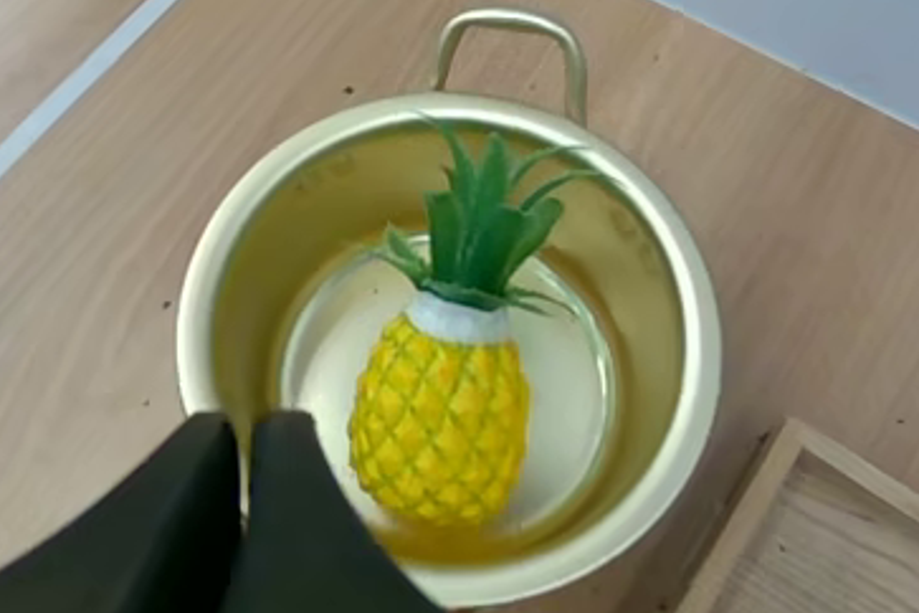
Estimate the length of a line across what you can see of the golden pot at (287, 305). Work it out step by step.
True span ≈ 16.4 cm
Edges: (311, 128), (618, 553)
Span in the image = √((618 − 311)² + (553 − 128)²) = 524 px
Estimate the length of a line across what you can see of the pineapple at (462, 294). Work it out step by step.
True span ≈ 12.6 cm
Edges: (413, 521), (497, 135)
Span in the image = √((497 − 413)² + (521 − 135)²) = 395 px
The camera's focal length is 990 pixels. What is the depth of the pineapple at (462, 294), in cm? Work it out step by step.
Depth = focal length × true span / span in the image = 990 × 12.6 / 395 = 31.6 cm
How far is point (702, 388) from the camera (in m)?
0.284
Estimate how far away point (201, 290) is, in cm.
30.9
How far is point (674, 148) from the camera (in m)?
0.405
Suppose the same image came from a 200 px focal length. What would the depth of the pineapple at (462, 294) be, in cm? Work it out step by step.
Depth = focal length × true span / span in the image = 200 × 12.6 / 395 = 6.4 cm
